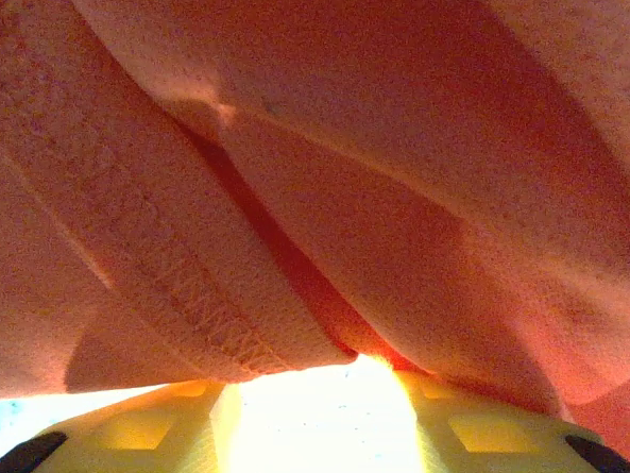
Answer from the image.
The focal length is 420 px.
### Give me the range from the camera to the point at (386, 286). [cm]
7.3 centimetres

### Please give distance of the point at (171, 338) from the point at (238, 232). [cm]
2.3 centimetres

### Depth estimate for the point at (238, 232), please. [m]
0.071 metres

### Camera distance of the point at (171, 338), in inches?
2.9 inches

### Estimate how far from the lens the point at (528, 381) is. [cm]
7.6 centimetres

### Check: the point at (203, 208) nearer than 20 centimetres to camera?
Yes

